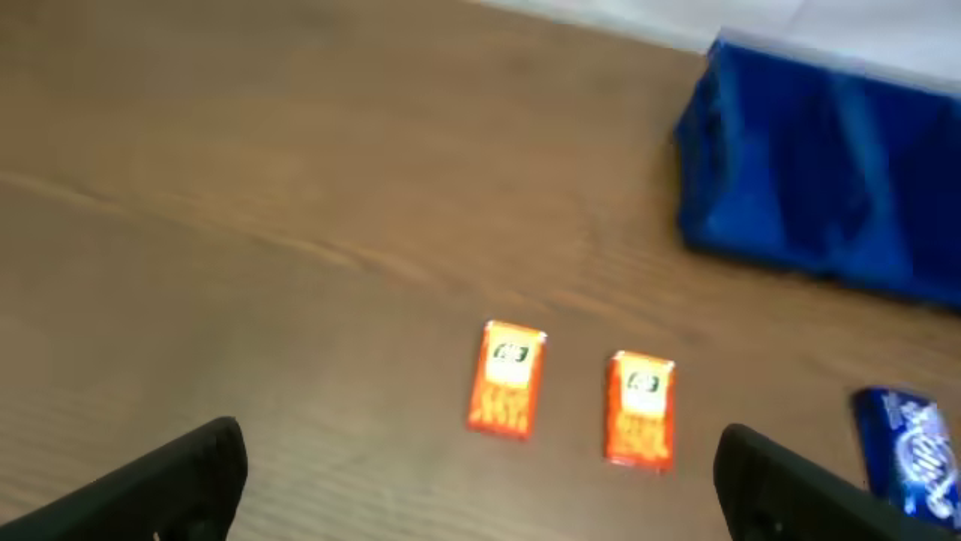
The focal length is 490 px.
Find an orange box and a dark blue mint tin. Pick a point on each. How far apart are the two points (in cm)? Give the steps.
Orange box: pixel (512, 346), depth ≈ 30.1 cm
Dark blue mint tin: pixel (903, 430), depth ≈ 28.0 cm
Offset in the image plane ≈ 23.0 cm
Depth offset = 30.1 - 28.0 = 2.1 cm
Straight-line distance = √(offset in the image plane² + depth offset²) = √(23.0² + 2.1²) = 23.1 cm
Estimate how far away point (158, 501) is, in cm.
7.6
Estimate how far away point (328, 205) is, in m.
0.354
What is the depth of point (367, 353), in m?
0.299
